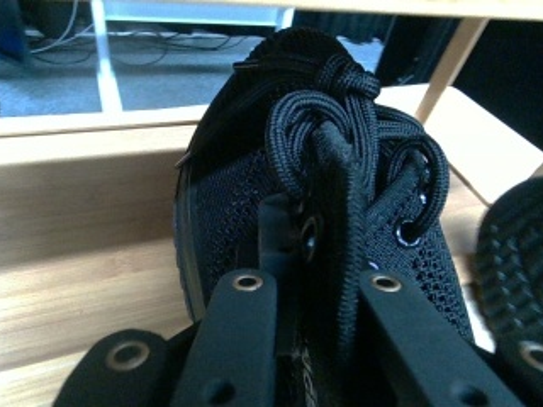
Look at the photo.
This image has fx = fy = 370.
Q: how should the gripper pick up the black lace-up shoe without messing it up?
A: grip the shoe's body gently and avoid tugging on the laces.
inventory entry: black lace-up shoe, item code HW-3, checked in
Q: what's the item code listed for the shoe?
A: HW-3
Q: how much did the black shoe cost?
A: can't tell from the photo
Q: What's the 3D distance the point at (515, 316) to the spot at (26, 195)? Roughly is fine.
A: 13 in
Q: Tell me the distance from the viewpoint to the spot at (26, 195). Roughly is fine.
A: 10 in
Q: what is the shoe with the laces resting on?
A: a light wooden surface
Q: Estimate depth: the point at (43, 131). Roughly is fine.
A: 11 in
